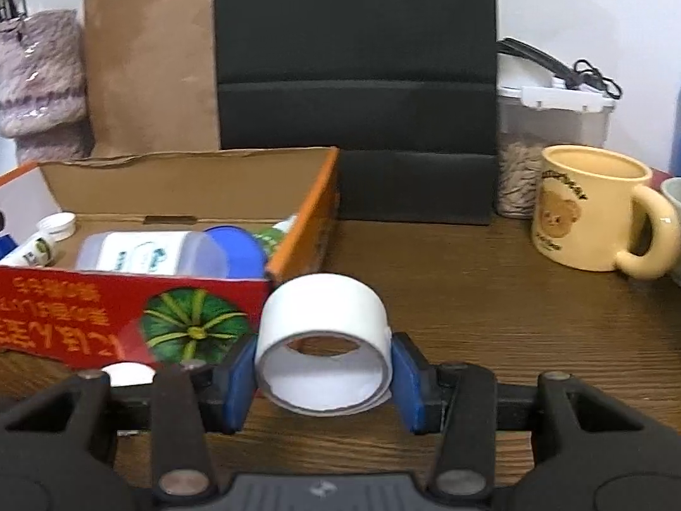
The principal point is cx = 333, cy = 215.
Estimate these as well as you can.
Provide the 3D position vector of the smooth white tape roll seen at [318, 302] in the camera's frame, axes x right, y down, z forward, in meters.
-0.002, 0.019, 0.132
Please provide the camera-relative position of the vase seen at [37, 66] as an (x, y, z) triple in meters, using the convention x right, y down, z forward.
-0.346, -0.201, 0.463
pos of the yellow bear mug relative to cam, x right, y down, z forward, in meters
0.199, -0.023, 0.305
